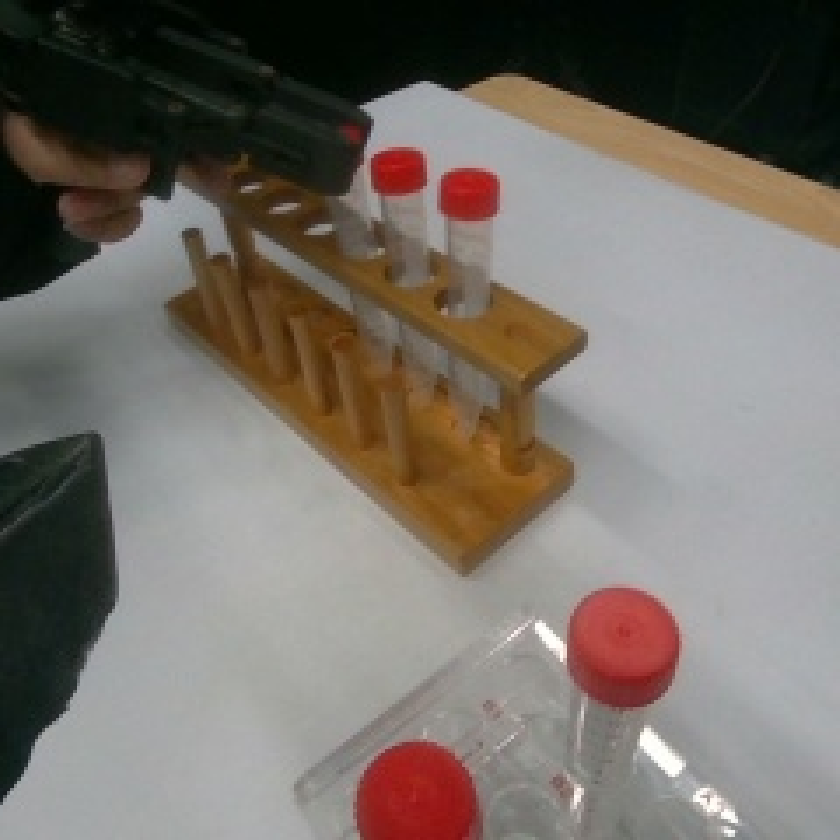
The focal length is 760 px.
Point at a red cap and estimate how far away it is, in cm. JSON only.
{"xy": [624, 628], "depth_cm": 14.4}
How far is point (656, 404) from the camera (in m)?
0.362
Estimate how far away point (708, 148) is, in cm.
57.3
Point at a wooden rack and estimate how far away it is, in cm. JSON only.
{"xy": [460, 484], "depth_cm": 31.8}
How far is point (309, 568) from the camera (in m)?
0.312
